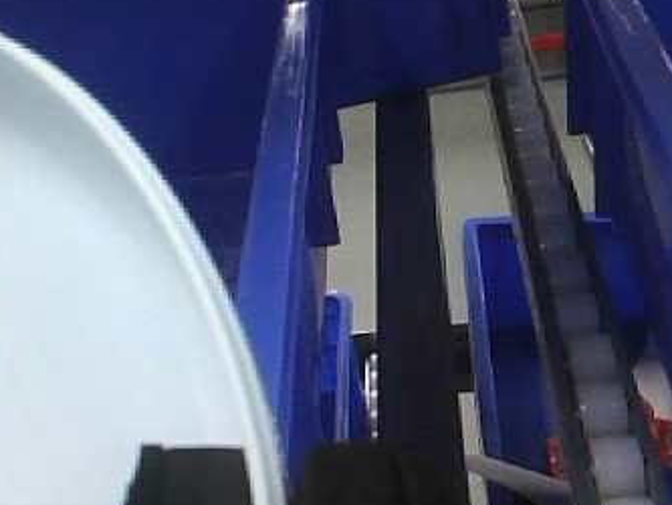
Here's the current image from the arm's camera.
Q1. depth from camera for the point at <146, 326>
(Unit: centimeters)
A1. 14.7 centimeters

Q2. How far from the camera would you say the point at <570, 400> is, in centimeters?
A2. 50.8 centimeters

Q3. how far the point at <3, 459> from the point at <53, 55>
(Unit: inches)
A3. 21.8 inches

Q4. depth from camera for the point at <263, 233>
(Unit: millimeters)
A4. 345 millimeters

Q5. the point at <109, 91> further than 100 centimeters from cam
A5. No

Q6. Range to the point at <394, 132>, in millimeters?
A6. 690 millimeters

